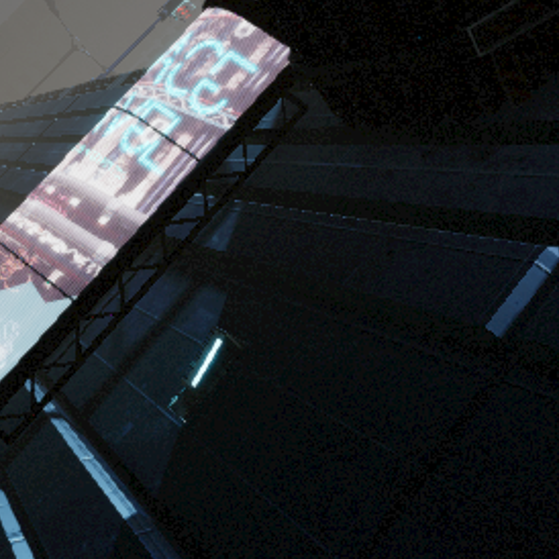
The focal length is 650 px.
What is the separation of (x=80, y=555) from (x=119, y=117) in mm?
11445

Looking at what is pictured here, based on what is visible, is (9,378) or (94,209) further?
(94,209)

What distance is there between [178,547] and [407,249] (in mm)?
2924

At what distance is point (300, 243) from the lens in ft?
20.5

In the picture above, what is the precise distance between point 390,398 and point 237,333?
223 centimetres

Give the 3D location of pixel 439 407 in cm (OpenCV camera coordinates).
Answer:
(104, 82, 407)

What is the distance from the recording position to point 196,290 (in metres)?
7.46

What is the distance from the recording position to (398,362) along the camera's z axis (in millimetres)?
4608

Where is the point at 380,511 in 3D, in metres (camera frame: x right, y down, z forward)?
(0.62, 1.41, 3.77)

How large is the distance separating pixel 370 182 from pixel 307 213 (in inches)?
28.3

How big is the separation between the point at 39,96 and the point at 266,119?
23.5m

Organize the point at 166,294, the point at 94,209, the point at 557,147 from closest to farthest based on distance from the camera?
1. the point at 557,147
2. the point at 166,294
3. the point at 94,209

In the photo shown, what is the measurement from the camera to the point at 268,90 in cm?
840

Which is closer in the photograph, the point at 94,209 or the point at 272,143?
the point at 272,143

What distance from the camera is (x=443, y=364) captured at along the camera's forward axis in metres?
4.32

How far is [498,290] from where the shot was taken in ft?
13.7

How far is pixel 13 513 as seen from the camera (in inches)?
248

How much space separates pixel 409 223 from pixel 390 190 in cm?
41

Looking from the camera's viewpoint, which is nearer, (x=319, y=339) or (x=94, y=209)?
(x=319, y=339)

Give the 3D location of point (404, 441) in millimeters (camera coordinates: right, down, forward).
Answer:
(811, 1044, 4040)

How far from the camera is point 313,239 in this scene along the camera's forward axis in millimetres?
6160

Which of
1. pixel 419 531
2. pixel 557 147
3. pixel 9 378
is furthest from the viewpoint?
pixel 9 378

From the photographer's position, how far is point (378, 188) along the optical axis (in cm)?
606
